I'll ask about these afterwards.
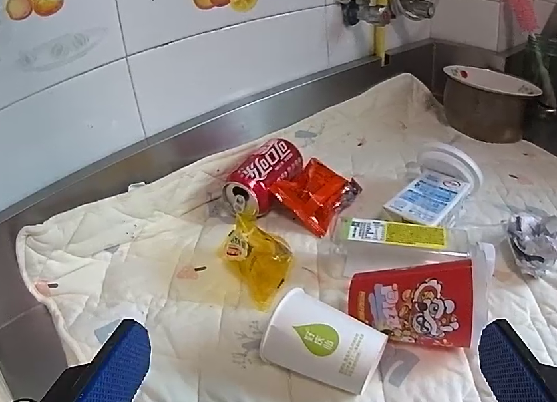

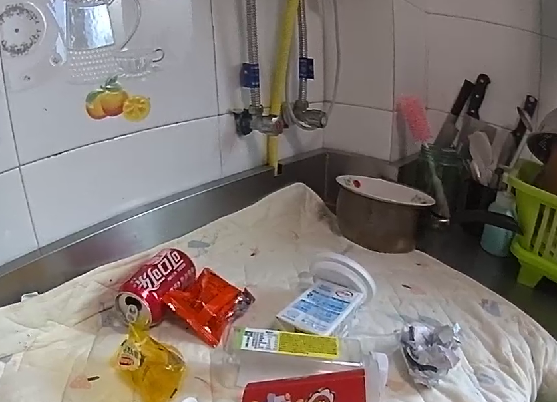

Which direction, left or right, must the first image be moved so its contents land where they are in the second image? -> left
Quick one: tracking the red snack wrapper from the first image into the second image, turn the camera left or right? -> left
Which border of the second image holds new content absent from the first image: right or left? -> right
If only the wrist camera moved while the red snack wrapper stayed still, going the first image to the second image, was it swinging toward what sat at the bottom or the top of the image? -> the top
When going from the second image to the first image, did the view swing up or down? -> down
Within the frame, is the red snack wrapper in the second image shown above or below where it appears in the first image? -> below
